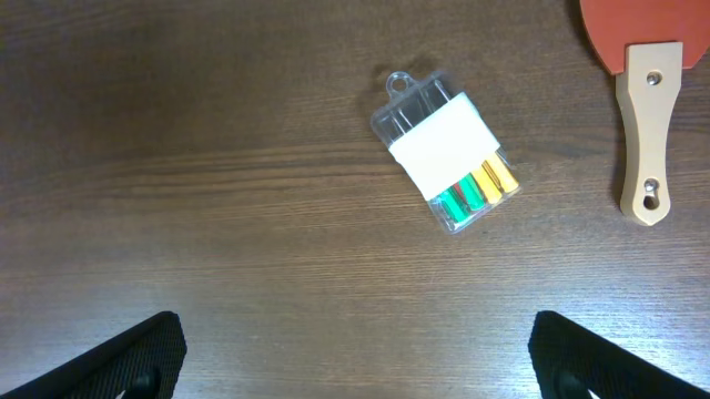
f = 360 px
How far left or right should I steer the arm to line up with the paddle located at column 642, row 133? [cm] Roughly is fine. Number only. Use signs: + is right.
Answer:
+21
Tell me whether the jaws would still fall short of the paddle located at column 642, row 133 once pushed 9 cm along their axis. Answer yes or no.
Answer:
yes
